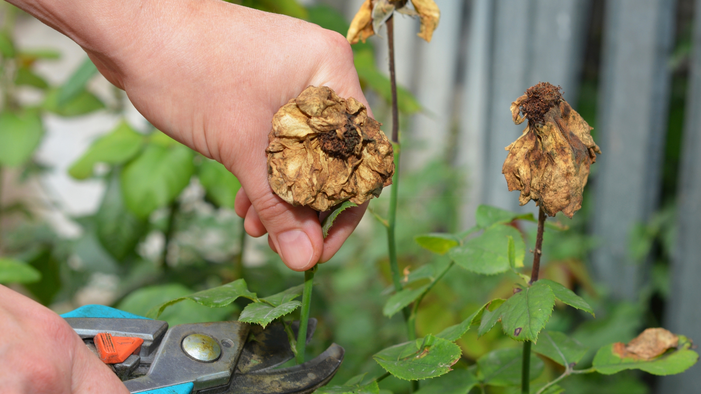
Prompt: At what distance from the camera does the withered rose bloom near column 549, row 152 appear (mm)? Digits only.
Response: 270

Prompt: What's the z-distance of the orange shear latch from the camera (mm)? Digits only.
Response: 307

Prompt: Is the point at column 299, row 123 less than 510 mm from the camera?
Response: yes

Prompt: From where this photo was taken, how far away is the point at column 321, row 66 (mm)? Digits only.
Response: 319

